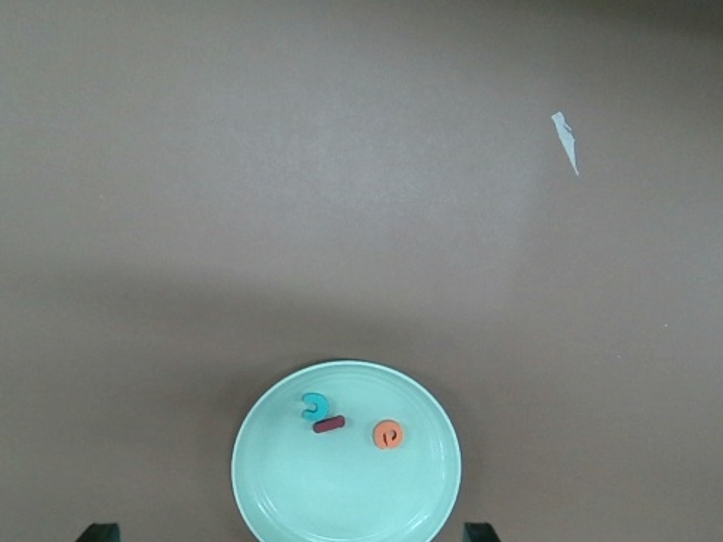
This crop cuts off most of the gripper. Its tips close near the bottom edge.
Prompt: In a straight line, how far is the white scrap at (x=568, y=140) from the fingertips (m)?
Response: The white scrap at (x=568, y=140) is 0.437 m away.

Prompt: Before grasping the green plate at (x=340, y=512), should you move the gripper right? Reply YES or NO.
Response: YES

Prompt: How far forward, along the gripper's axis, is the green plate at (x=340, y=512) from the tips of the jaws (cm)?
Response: About 34.9 cm along the axis.

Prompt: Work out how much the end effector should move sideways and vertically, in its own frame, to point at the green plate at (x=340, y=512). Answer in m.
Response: It's 0.020 m right and 0.146 m down in the gripper's frame.

